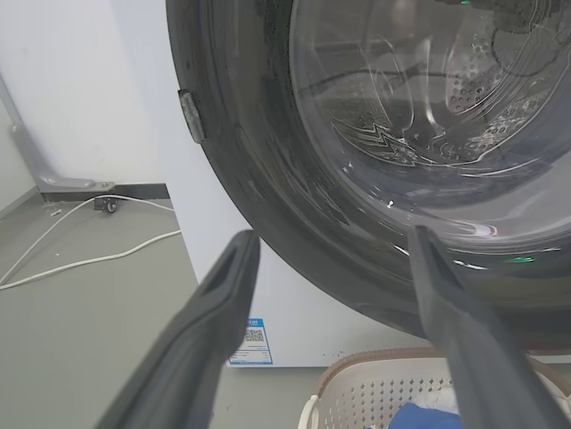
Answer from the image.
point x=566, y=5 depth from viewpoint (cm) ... 30
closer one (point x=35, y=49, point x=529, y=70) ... point x=529, y=70
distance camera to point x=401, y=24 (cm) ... 34
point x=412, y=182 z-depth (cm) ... 42
